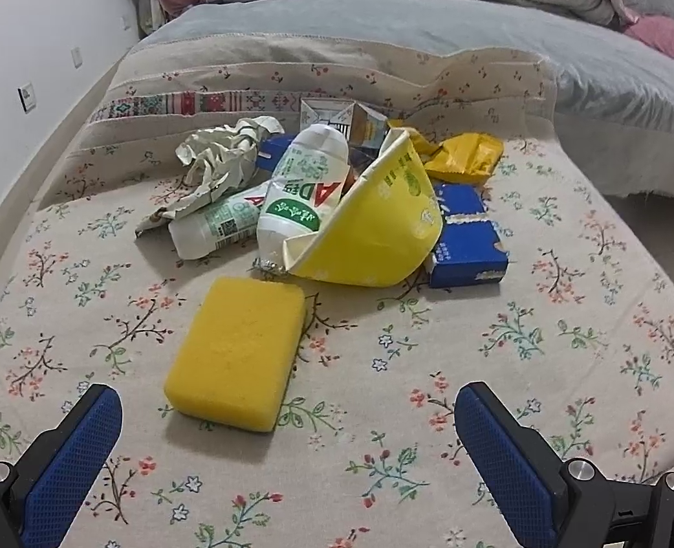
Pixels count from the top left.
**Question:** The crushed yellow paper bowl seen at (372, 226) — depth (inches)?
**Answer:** 9.5in, roughly.

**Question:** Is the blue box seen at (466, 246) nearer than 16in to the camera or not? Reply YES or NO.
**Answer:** YES

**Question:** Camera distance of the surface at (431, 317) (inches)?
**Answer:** About 10.3in from the camera.

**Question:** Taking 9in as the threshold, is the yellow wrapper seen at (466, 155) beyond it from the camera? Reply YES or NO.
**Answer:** YES

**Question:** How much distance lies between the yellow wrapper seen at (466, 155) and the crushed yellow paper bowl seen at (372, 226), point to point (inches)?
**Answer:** Looks like 7.5in.

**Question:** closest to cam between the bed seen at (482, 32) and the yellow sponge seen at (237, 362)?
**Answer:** The yellow sponge is closer to the camera.

